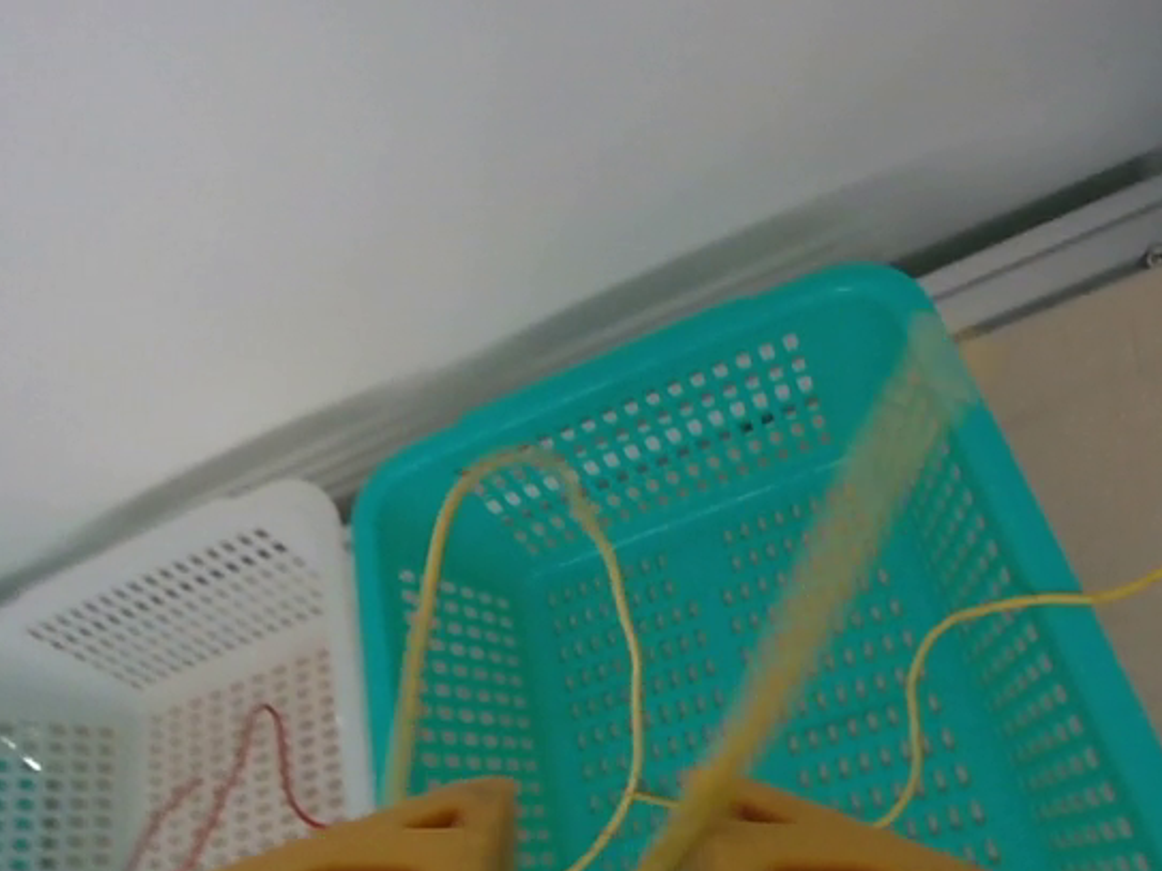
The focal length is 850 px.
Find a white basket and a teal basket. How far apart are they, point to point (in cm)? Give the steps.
White basket: at (108, 690), depth ≈ 50.8 cm
Teal basket: at (707, 433), depth ≈ 39.6 cm
Difference in the image plane ≈ 37.8 cm
Depth difference = 50.8 - 39.6 = 11.2 cm
Straight-line distance = √(difference in the image plane² + depth difference²) = √(37.8² + 11.2²) = 39.4 cm
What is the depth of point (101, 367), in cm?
43.9
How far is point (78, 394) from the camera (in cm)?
45.3
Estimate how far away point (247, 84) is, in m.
0.325
